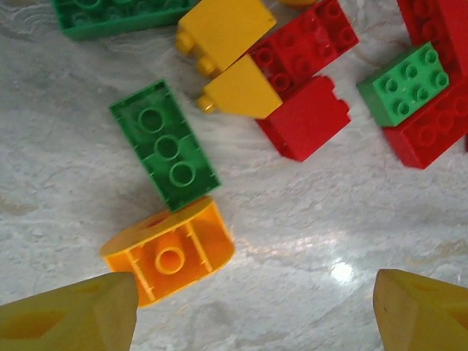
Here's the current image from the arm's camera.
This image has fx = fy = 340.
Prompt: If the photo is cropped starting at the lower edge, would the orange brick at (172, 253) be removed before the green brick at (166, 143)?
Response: Yes

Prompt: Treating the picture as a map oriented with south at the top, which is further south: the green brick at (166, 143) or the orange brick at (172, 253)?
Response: The green brick

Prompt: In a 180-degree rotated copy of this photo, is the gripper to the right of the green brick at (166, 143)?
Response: No

